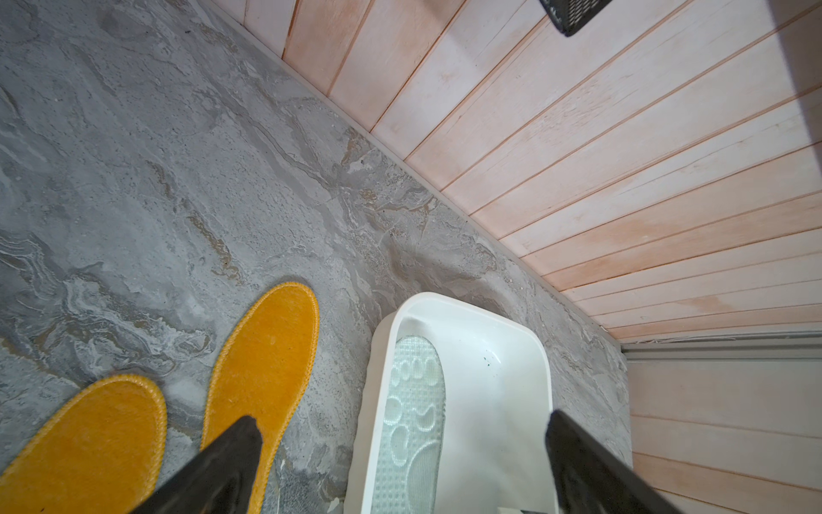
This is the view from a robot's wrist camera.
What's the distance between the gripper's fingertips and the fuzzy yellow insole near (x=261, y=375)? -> 204mm
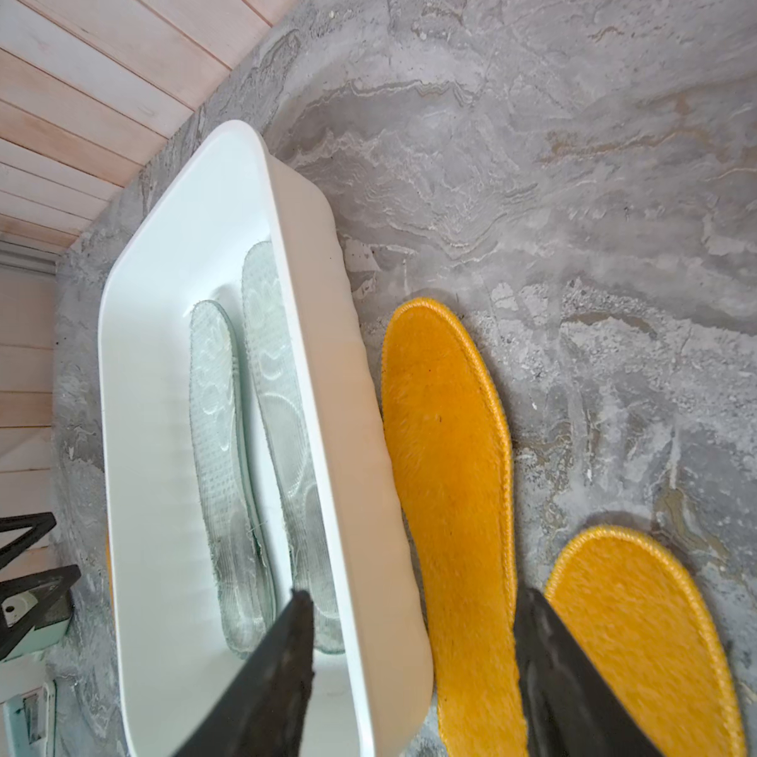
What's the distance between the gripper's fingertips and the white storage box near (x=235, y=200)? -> 309mm
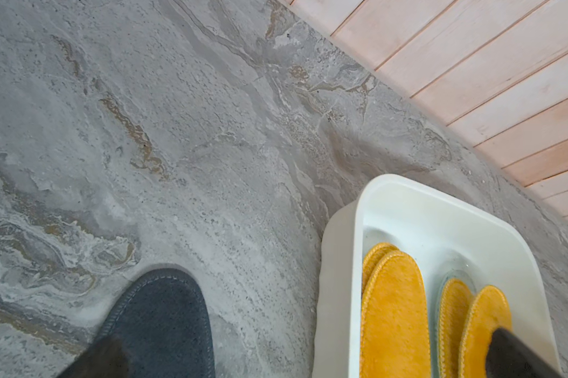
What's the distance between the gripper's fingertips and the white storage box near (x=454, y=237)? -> 320mm
